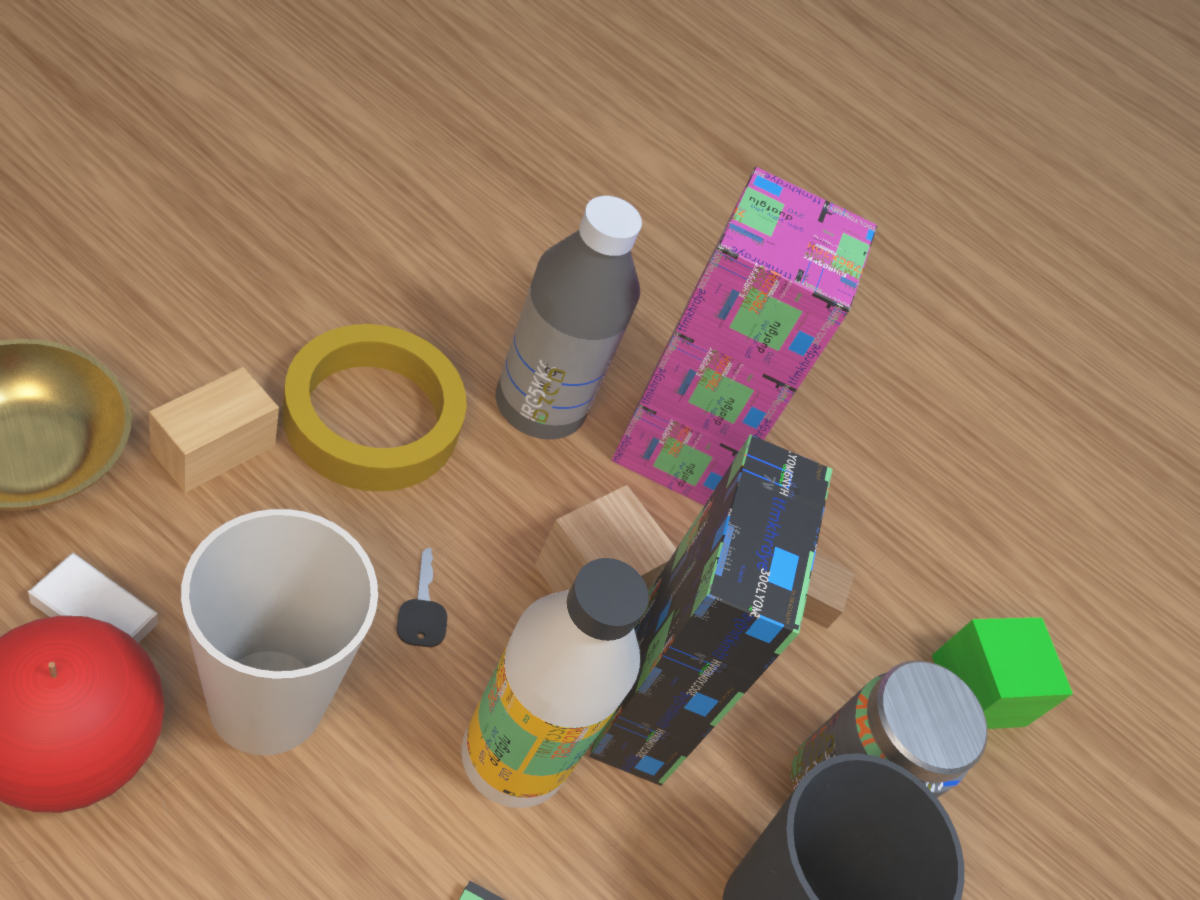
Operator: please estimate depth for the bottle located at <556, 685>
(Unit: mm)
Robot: In this image, the depth of the bottle located at <556, 685> is roughly 485 millimeters.
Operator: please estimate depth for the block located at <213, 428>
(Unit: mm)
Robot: In this image, the depth of the block located at <213, 428> is roughly 616 millimeters.
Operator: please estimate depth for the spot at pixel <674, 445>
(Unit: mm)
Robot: In this image, the depth of the spot at pixel <674, 445> is roughly 693 millimeters.
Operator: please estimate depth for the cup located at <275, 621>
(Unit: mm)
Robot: In this image, the depth of the cup located at <275, 621> is roughly 572 millimeters.
